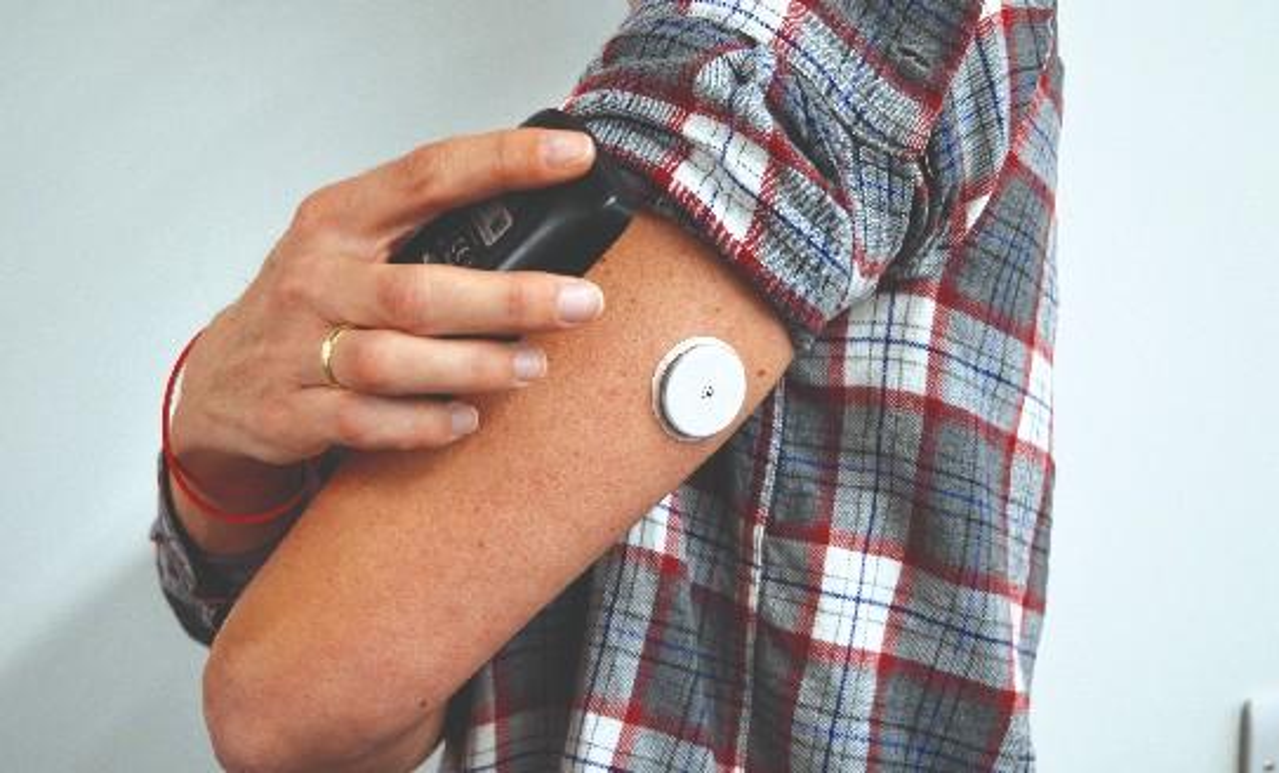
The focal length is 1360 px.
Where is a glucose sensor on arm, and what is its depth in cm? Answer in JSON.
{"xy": [698, 390], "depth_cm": 40.5}
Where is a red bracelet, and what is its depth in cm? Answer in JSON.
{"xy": [184, 474], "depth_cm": 54.2}
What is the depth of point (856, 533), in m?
0.483
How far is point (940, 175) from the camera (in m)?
0.429
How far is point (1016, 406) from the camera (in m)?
0.505
